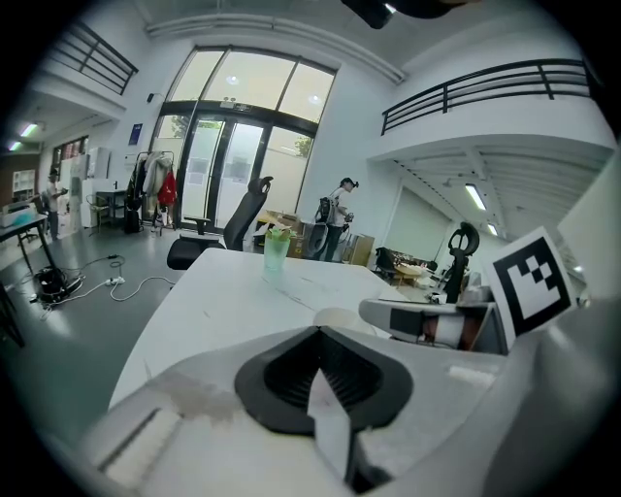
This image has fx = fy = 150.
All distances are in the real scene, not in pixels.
[INFO] Euclidean distance the point at <382, 286> to the point at <391, 127>: 3.32 metres.
[INFO] farther target (the point at <262, 174>, the point at <435, 227>): The point at <435, 227>.
[INFO] measured depth of the point at <382, 286>: 0.53 metres.
